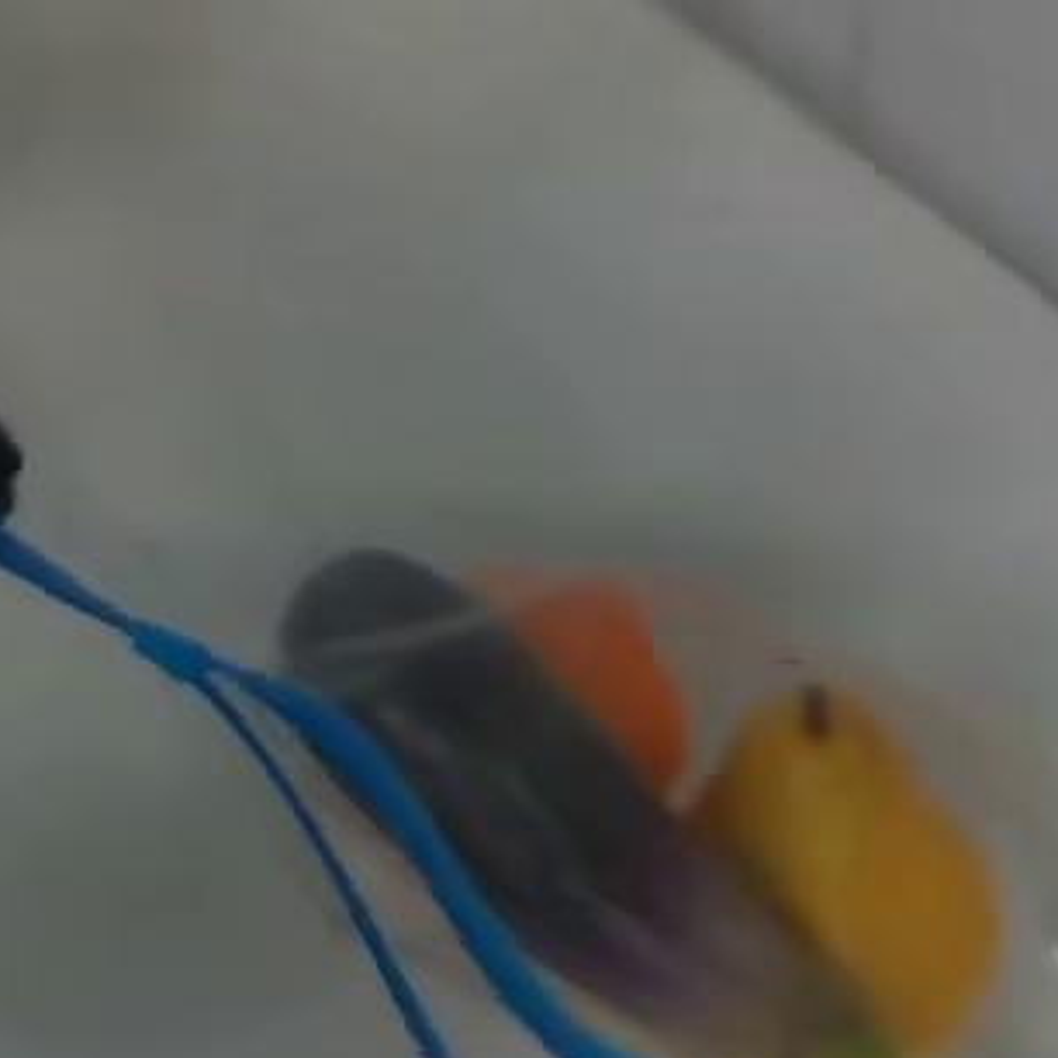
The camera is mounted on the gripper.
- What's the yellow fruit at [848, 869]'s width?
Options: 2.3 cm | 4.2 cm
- 4.2 cm
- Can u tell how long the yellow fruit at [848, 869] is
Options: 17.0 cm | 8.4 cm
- 8.4 cm
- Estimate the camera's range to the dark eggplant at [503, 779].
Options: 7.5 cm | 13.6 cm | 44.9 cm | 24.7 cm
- 44.9 cm
